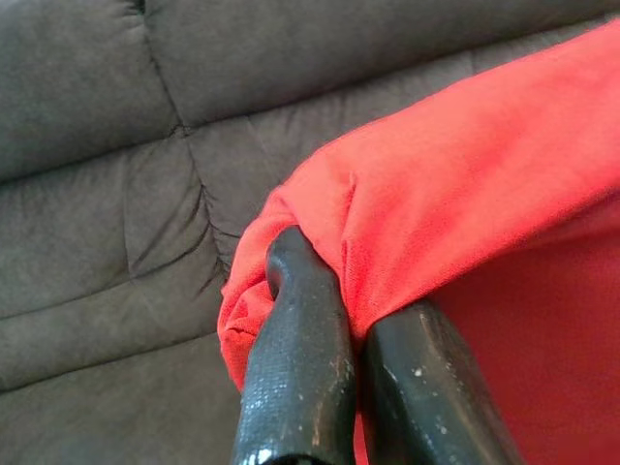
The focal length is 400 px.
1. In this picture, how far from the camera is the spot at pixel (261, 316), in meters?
0.092 m
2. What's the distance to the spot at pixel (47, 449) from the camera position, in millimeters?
516 mm
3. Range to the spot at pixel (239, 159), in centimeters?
56.5 cm
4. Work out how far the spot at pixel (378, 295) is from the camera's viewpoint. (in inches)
2.5 in
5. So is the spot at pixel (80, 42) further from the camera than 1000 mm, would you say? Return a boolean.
false
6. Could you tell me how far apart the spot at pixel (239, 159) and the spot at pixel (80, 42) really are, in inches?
9.5 in
